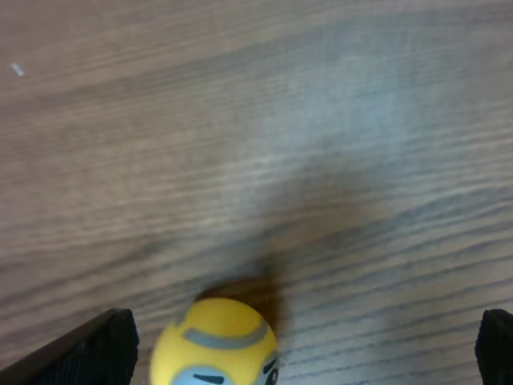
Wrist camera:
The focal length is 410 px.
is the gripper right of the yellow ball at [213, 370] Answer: yes
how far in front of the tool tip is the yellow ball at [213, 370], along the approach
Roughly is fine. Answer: 2 inches
